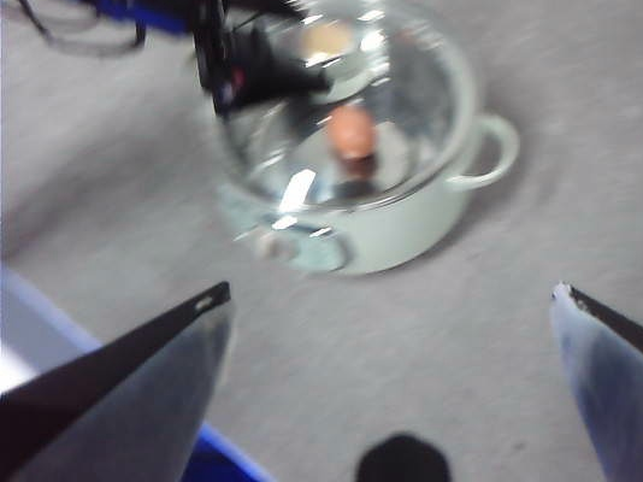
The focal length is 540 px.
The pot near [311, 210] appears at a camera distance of 39.9 cm.
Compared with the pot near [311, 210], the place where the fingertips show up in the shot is lower.
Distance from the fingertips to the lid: 37.4 cm.
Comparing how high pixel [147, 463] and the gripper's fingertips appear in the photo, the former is lower.
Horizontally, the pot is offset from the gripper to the left.
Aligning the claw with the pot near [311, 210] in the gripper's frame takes 6.1 cm to the left and 8.5 cm down.
